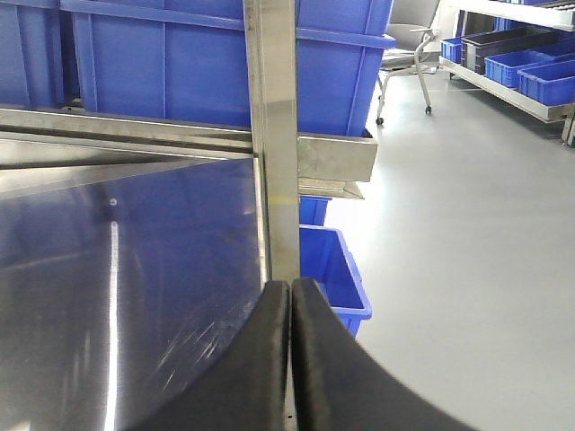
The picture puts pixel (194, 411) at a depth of 6.2 cm.
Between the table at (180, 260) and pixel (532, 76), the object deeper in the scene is pixel (532, 76).
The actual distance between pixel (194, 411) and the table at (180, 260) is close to 35.4 cm.
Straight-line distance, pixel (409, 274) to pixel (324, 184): 100.1 cm.
